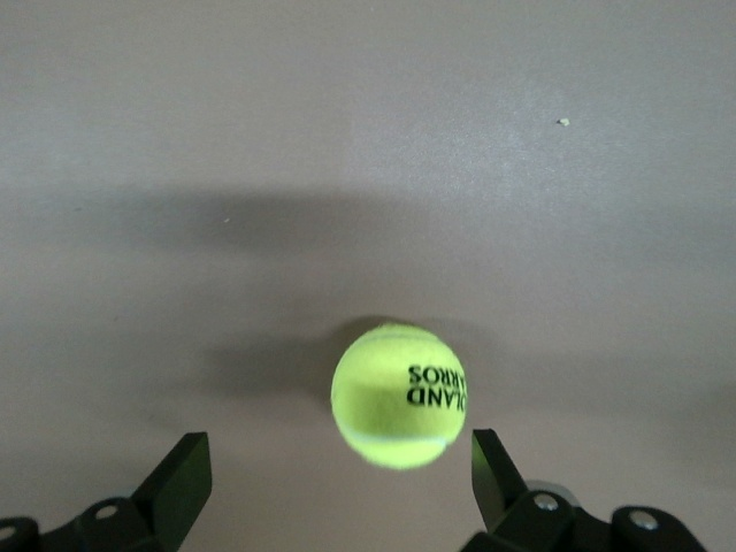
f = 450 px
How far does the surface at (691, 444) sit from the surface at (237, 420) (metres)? The distance is about 0.259 metres.
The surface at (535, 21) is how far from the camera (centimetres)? Roughly 21.1 centimetres from the viewpoint.
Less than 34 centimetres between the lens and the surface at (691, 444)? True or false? True
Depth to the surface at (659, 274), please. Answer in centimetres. The camera is 23.2 centimetres from the surface at (659, 274).
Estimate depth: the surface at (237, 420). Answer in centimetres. That's 25.8 centimetres.
